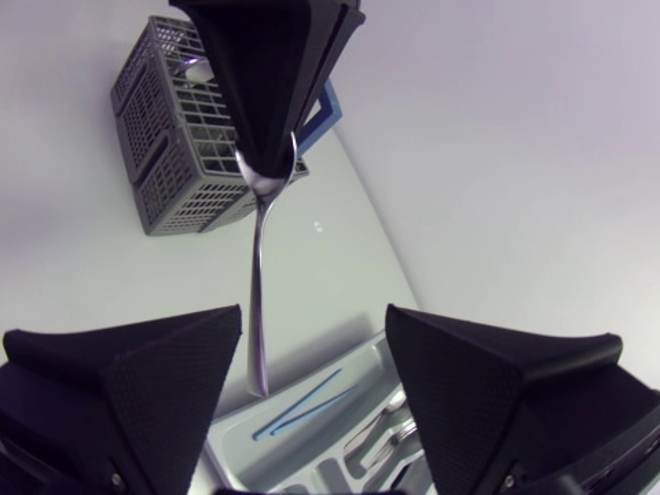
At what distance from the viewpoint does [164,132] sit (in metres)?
0.228

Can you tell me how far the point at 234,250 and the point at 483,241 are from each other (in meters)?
0.536

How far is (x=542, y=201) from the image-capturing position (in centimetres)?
55.9

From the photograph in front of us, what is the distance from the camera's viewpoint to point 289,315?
1.288 feet

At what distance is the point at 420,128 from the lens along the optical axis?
67.9cm

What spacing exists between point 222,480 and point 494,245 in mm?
658

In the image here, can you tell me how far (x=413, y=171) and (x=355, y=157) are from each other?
0.518 feet

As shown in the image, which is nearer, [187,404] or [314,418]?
[187,404]

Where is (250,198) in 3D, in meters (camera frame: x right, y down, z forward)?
(-0.078, -0.048, 0.300)

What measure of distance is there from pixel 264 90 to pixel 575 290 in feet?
2.421

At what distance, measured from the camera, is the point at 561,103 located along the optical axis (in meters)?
0.491

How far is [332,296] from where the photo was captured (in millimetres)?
480

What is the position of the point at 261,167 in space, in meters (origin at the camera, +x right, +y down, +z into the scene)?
(-0.028, -0.033, 0.122)

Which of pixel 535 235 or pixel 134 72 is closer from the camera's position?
pixel 134 72

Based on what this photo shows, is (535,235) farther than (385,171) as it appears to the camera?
No

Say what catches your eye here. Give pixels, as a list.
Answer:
- spoon (256, 275)

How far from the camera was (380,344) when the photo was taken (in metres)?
0.495

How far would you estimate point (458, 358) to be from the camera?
65 millimetres
